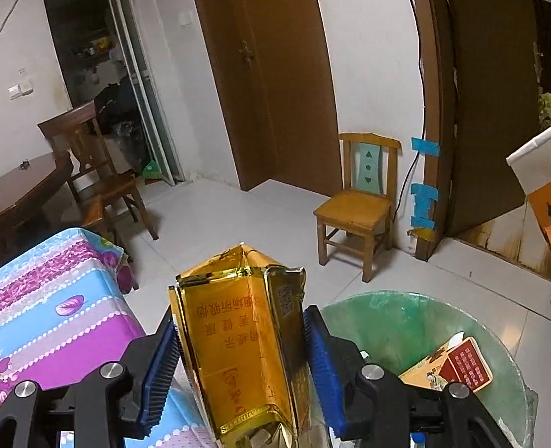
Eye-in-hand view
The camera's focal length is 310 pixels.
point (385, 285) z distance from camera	45.2in
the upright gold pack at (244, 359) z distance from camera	3.6in
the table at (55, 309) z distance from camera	11.9in
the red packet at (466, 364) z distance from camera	8.1in
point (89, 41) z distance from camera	93.9in
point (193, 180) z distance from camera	95.6in
